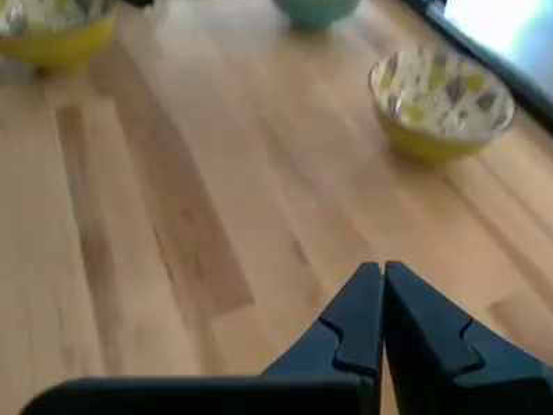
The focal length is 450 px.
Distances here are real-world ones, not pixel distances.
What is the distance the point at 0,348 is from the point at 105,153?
0.507ft

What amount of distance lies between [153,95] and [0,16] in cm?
14.7

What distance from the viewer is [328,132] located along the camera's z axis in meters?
0.39

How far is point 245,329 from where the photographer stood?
271 mm

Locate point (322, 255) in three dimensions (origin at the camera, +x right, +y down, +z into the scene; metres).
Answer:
(0.032, 0.033, 0.307)

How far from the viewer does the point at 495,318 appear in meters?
0.28

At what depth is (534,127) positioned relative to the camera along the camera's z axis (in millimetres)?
409

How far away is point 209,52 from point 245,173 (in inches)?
6.77

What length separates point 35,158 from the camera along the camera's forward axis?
359 millimetres

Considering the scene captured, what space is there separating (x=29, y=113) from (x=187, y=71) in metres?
0.13

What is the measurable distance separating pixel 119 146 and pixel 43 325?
149 millimetres

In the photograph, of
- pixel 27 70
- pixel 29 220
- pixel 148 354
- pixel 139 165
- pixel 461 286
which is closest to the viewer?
pixel 148 354

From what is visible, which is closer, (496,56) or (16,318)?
(16,318)

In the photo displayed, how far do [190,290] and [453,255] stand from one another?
7.05 inches

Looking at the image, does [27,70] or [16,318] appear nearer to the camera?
[16,318]

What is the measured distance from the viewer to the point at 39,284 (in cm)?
28.9

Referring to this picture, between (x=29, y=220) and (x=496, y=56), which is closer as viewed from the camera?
(x=29, y=220)

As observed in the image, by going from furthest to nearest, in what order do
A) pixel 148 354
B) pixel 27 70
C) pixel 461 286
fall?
pixel 27 70 > pixel 461 286 > pixel 148 354

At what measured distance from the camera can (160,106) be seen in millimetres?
404

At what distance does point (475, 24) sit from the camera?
232.9cm

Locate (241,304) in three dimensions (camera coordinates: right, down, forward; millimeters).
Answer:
(-20, 59, 283)

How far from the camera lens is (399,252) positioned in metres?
0.31

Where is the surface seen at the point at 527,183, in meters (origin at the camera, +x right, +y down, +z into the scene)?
(0.213, -0.021, 0.359)
